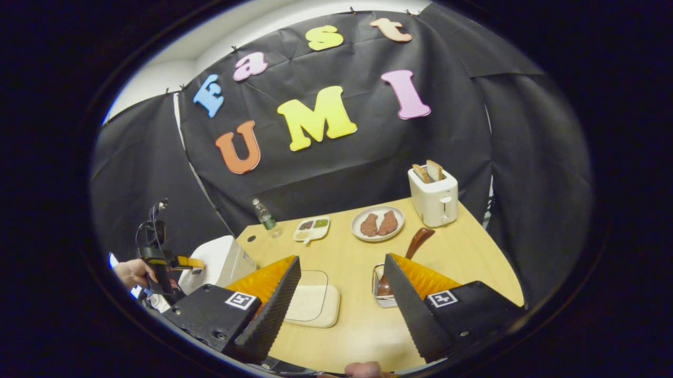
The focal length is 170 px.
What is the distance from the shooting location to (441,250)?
400mm

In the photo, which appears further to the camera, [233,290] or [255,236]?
[255,236]

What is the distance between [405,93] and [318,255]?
90.3 centimetres

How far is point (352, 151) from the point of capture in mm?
808

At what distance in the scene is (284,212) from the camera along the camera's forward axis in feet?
3.200

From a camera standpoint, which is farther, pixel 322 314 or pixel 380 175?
pixel 380 175

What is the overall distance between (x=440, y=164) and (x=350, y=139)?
0.488 metres

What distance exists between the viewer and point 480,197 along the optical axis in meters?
0.775

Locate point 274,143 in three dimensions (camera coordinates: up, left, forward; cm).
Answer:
(30.3, 34.0, 83.6)

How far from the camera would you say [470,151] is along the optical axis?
688 mm

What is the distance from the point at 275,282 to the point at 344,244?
51.2 centimetres

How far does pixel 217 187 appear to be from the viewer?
0.916m

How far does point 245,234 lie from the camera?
0.874m

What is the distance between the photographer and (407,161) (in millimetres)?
782

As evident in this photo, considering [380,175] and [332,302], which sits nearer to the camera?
[332,302]

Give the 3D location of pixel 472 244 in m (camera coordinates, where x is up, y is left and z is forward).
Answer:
(-0.173, -0.395, 0.356)

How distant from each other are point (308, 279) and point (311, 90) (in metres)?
0.940

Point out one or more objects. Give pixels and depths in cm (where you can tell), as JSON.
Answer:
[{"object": "spoon", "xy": [415, 244], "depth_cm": 28.0}, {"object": "rice tray", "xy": [313, 305], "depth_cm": 34.0}, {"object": "wooden worktop", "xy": [462, 251], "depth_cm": 35.4}, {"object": "plate", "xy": [378, 224], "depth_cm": 62.5}, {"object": "wire holder", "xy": [380, 294]}, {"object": "cooker", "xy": [226, 260], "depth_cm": 37.2}]
